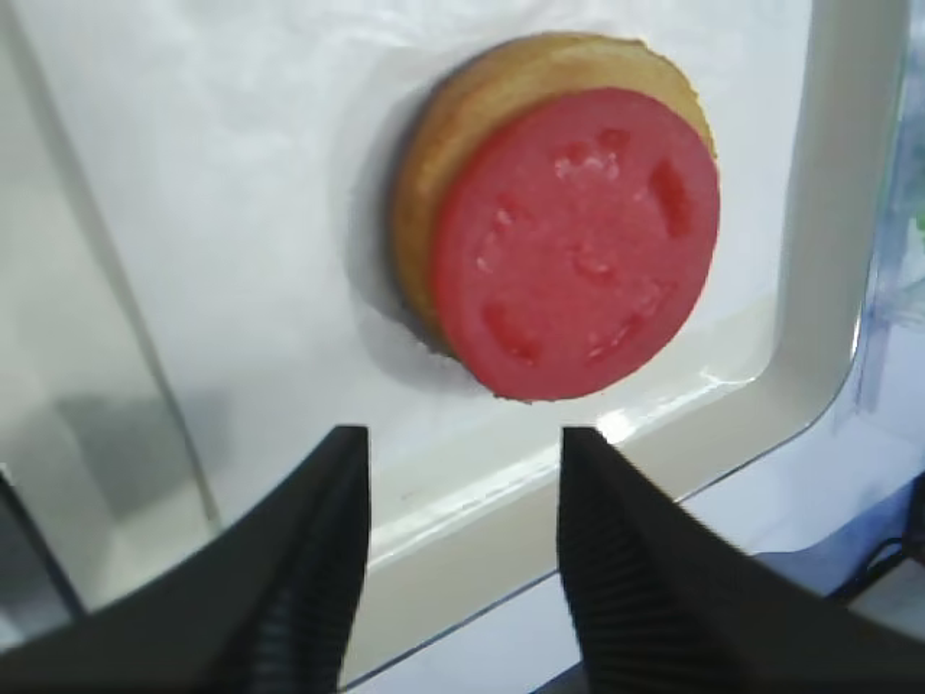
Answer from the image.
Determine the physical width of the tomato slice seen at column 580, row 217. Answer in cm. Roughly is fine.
About 8 cm, judging by the image.
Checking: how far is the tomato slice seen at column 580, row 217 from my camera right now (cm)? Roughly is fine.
The tomato slice seen at column 580, row 217 sits about 17 cm away.
